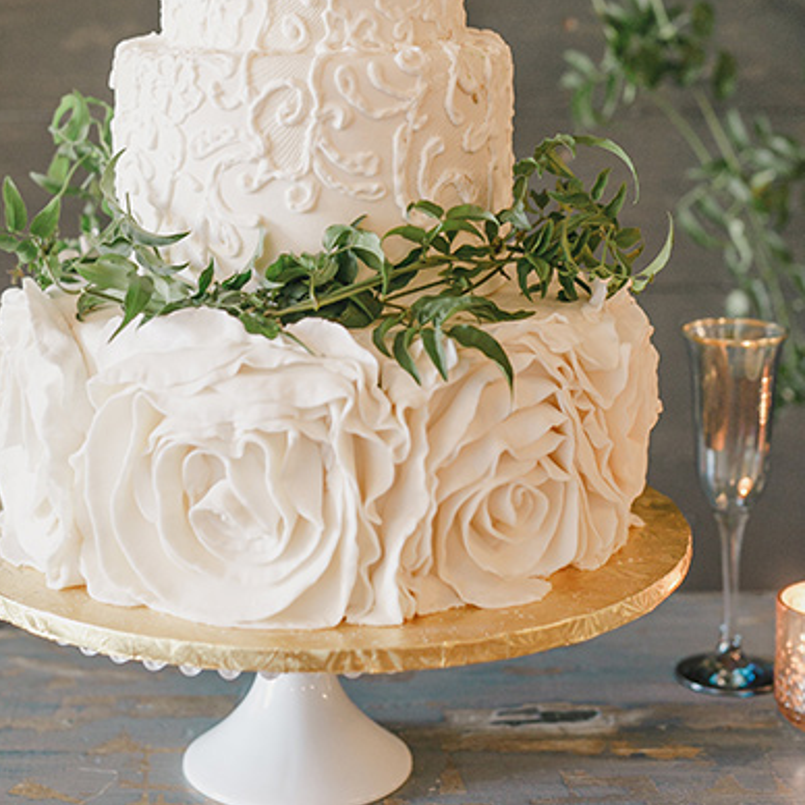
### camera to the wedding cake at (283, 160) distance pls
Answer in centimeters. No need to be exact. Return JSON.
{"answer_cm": 115}

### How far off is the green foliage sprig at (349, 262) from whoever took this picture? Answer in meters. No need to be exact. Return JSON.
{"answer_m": 1.13}

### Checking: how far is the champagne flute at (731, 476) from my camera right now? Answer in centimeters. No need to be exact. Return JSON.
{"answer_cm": 133}

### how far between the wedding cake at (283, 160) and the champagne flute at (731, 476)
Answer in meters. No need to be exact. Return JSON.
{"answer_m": 0.36}

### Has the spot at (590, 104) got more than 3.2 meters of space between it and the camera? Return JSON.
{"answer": false}

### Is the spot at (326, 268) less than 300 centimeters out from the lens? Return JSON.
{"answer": true}

